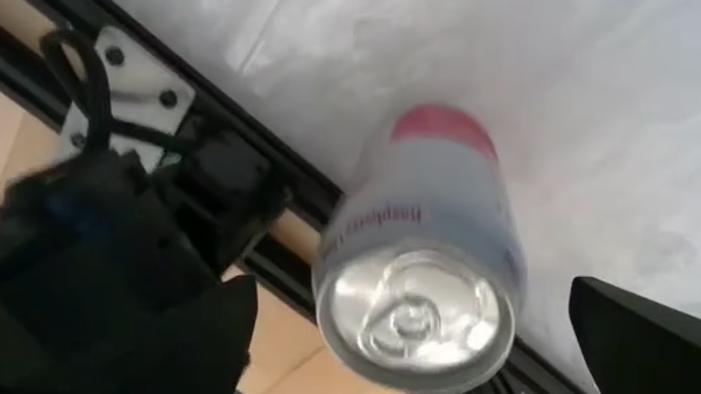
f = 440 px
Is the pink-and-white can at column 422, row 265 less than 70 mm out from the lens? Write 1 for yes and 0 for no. 0
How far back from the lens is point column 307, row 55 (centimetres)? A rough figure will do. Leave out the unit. 22
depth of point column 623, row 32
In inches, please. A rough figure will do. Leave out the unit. 7
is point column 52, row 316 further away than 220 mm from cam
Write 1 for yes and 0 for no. 0
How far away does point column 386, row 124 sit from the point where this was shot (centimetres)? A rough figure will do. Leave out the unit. 22
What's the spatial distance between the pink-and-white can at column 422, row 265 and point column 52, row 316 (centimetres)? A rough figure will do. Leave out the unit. 9
